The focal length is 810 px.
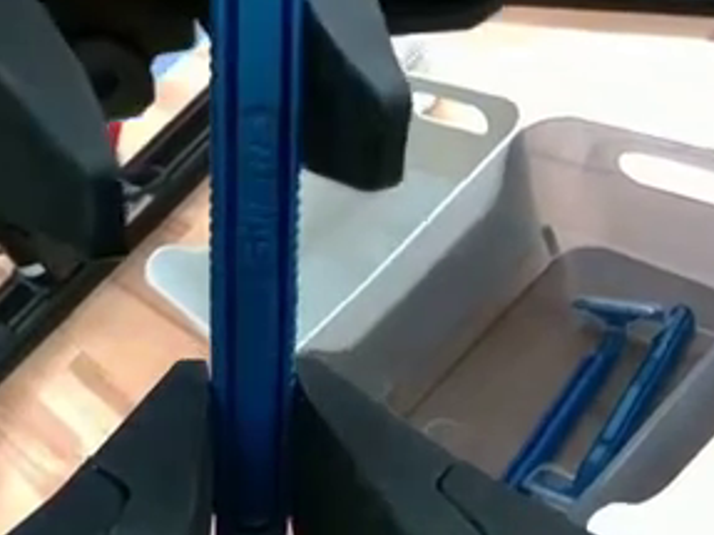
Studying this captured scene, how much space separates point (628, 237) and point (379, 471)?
39.1 centimetres

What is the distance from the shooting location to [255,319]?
9.0cm

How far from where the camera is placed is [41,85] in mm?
79

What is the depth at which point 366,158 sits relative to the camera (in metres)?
0.091

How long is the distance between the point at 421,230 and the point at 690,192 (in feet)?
0.380

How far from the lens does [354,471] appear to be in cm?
7.6

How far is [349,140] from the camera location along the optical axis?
92 millimetres

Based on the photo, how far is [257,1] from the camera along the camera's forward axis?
0.084m

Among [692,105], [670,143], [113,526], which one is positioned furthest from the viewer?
[692,105]

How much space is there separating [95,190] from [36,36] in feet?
0.077

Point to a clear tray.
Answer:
(687, 225)

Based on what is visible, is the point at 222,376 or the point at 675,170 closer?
the point at 222,376

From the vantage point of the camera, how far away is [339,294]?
1.663 feet

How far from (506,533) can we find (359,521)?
0.014 metres

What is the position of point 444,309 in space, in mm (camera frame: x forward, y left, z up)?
(432, -41, -22)

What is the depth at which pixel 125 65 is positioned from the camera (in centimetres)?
15.6

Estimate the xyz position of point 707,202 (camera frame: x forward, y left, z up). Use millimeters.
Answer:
(390, -148, 28)

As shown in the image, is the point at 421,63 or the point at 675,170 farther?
the point at 421,63
